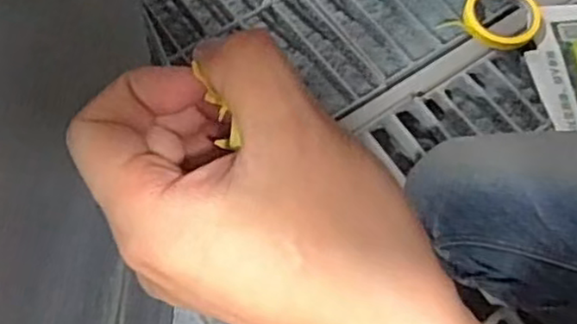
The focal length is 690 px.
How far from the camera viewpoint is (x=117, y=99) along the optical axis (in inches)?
8.13

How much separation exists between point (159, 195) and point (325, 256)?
0.156ft

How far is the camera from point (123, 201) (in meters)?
0.188

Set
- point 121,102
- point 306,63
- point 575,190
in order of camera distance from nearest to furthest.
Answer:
point 121,102 < point 575,190 < point 306,63

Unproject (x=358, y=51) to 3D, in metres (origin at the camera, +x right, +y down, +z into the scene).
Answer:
(0.089, -0.141, 0.878)

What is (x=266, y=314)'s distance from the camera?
0.620 ft

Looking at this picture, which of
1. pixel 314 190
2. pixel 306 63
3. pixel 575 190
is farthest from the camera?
pixel 306 63

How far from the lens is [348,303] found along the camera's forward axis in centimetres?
18.2

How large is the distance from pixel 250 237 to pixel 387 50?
74.1cm

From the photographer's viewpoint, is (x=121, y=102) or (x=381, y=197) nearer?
(x=381, y=197)

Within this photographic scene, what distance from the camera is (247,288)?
185 millimetres

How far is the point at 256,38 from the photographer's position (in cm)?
19.6

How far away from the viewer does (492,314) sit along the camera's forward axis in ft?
2.506

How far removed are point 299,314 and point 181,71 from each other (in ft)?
0.262

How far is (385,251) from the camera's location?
181 mm

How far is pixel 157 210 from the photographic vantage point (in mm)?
185

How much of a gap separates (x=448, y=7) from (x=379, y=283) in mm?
812

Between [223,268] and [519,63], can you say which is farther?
[519,63]

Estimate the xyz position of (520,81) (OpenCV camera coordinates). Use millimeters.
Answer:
(298, -104, 893)

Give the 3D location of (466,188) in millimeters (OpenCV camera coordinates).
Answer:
(169, 25, 666)

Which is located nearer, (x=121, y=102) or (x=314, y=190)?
(x=314, y=190)

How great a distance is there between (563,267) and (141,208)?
514mm

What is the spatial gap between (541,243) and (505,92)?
12.47 inches
